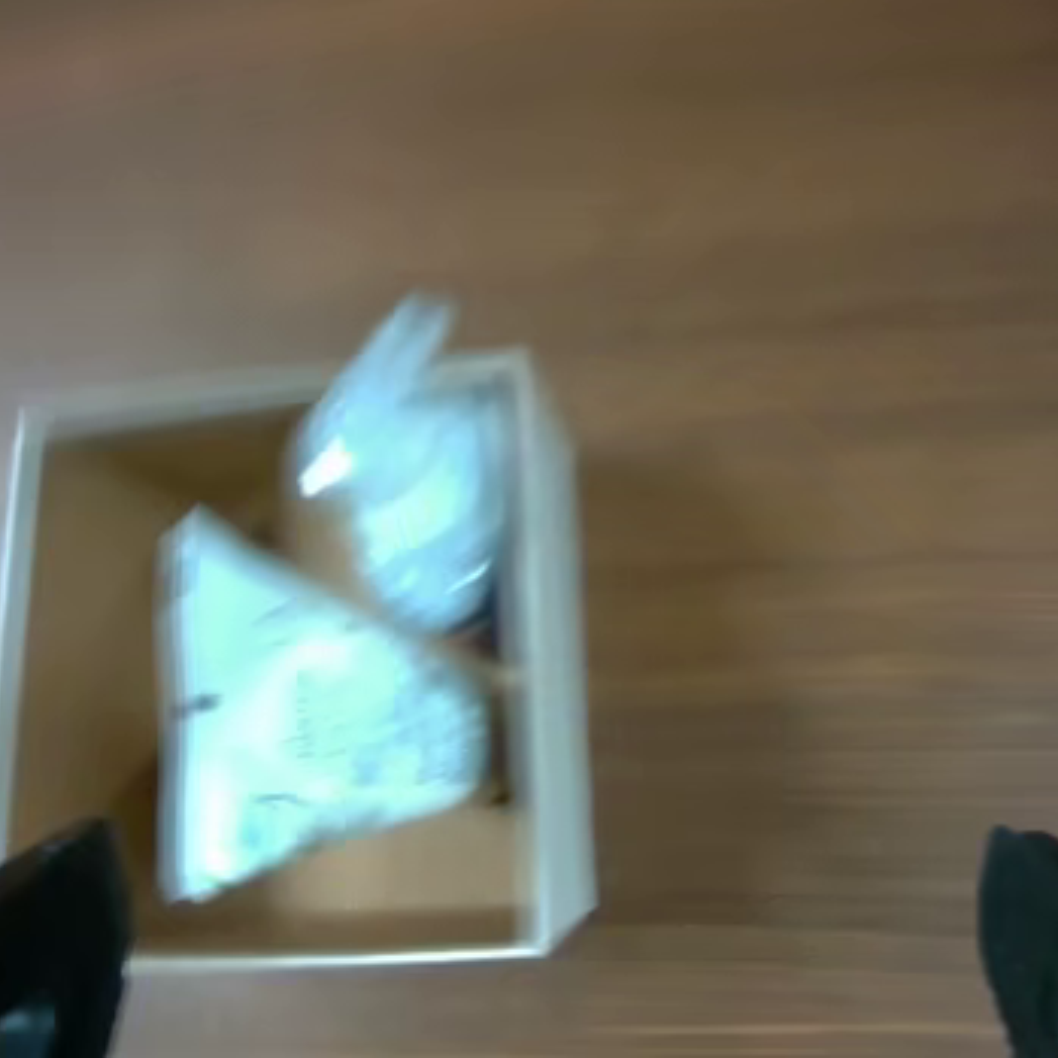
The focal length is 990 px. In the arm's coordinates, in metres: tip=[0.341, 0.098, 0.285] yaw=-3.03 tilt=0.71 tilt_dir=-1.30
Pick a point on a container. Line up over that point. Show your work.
Container: at (462, 886)
Going straight down, the gripper lands at: (687, 808)
Gap right in the picture ≈ -0.090 m
Gap up in the picture ≈ -0.031 m
Picture right, in the arm's axes = (cos(yaw), sin(yaw)) = (cos(-3.03), sin(-3.03)) = (-0.994, -0.111)
Picture up, in the arm's axes = (-sin(yaw), cos(yaw)) = (0.111, -0.994)
Move = gap right * picture right + gap up * picture up = -0.090 * (-0.994, -0.111) + (-0.031) * (0.111, -0.994) = (0.086, 0.041) m
Target = tip + move = (0.341, 0.098) + (0.086, 0.041) = (0.427, 0.139) m
Distance to move = sqrt(0.086^2 + 0.041^2) = 0.095 m
Lined up before the move (within 0.02 m)? 0.095 >= 0.02, so no
